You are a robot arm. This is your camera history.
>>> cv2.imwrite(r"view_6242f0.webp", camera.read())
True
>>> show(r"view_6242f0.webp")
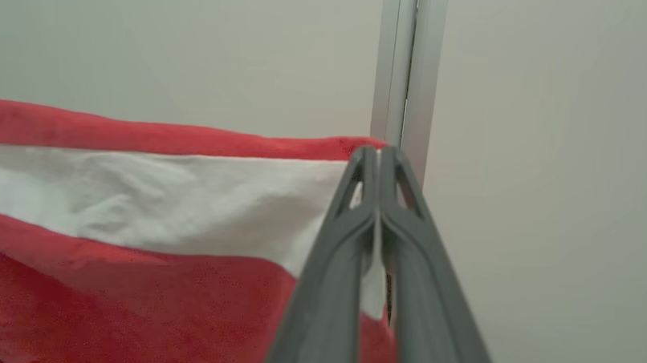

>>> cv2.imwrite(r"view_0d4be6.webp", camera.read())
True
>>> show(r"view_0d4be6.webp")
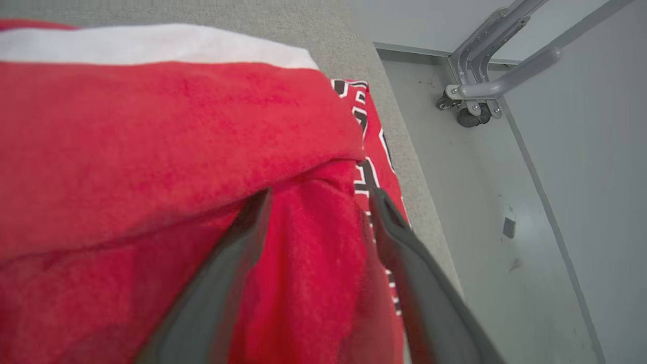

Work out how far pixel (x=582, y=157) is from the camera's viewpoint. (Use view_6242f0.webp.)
About 14.5 inches
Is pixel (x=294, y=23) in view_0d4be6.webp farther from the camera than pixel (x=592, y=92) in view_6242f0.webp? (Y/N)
N
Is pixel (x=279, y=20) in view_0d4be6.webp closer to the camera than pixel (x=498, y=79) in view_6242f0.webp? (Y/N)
Y
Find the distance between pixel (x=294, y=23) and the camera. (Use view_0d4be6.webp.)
About 7.9 inches
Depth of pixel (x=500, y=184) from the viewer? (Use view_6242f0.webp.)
About 16.1 inches
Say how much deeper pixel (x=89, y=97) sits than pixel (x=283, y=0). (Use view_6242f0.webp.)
About 5.8 inches
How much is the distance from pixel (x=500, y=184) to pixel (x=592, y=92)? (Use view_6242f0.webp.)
About 5.2 inches
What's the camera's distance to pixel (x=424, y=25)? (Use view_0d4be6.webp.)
About 23.9 inches
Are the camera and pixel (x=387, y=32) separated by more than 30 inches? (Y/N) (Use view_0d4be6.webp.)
N
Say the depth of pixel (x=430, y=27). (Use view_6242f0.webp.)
About 16.1 inches
